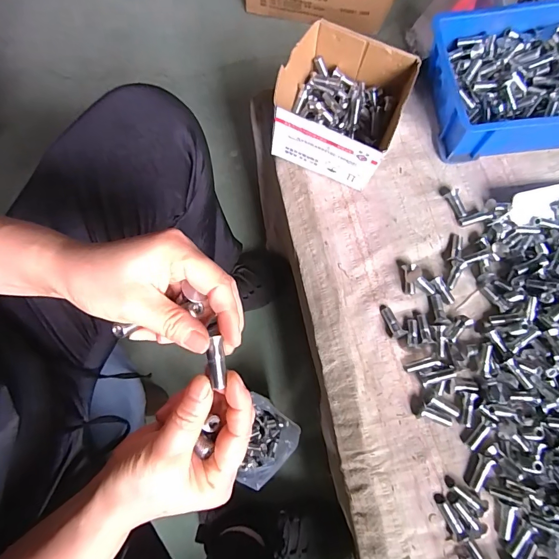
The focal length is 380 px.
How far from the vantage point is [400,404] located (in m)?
0.408

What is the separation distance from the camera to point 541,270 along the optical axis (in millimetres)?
431

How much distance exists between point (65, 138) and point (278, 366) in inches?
19.44

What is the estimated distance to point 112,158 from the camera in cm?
36.8

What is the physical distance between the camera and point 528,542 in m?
0.368

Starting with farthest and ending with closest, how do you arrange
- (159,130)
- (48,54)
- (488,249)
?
1. (48,54)
2. (488,249)
3. (159,130)

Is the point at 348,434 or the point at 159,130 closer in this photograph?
the point at 159,130

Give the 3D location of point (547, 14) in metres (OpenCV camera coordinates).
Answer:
(0.337, -0.333, 0.475)

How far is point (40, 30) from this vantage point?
0.945 m

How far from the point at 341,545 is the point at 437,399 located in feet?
1.077

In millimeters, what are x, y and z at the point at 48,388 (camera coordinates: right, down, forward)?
(-226, 107, 370)

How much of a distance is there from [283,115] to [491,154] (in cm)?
29.1

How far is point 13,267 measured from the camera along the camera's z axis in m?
0.240

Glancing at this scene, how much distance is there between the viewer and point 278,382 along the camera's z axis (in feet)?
2.294

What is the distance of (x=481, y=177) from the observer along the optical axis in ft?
1.632

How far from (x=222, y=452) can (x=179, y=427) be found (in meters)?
0.032

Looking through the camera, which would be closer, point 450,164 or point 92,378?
point 92,378

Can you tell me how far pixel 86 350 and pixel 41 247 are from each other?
230 mm

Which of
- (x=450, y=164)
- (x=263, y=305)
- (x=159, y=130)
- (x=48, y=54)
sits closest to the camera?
(x=159, y=130)

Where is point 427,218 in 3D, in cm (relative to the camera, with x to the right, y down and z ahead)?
(18.7, -7.7, 47.6)

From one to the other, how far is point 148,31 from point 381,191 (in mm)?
832

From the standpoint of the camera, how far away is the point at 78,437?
41.3cm

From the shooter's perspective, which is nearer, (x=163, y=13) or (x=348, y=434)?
(x=348, y=434)
